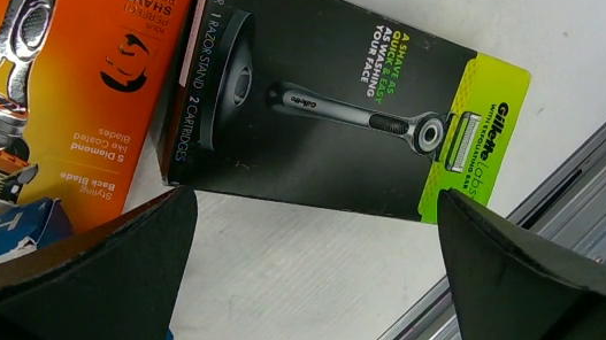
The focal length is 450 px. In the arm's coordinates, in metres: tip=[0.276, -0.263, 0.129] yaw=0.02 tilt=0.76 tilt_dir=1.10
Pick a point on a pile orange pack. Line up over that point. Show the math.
Pile orange pack: at (78, 4)
Where the gripper would land: (270, 154)
Offset right in the image: about -0.072 m
Offset up in the image: about 0.064 m
Image right, in the arm's axes = (cos(yaw), sin(yaw)) = (cos(0.02), sin(0.02)) = (1.000, 0.020)
Image up, in the arm's axes = (-sin(yaw), cos(yaw)) = (-0.020, 1.000)
Move = offset right * image right + offset up * image up = -0.072 * (1.000, 0.020) + 0.064 * (-0.020, 1.000) = (-0.073, 0.063) m
Target = tip + move = (0.276, -0.263) + (-0.073, 0.063) = (0.203, -0.200) m
Distance to move = sqrt((-0.073)^2 + 0.063^2) = 0.096 m
Lined up already (within 0.02 m)? 0.096 >= 0.02, so no
